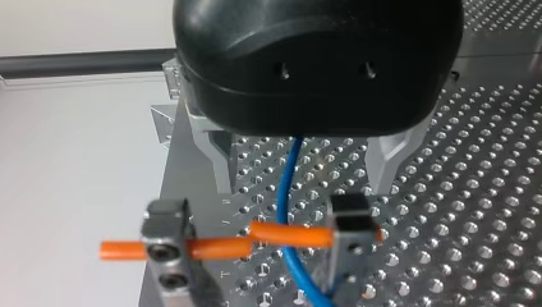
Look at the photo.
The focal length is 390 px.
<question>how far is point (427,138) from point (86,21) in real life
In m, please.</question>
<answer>Roughly 0.441 m.</answer>
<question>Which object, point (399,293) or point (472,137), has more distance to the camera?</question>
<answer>Point (472,137).</answer>
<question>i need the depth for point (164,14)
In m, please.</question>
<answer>Roughly 0.504 m.</answer>
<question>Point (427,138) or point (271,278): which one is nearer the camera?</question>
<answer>Point (271,278).</answer>
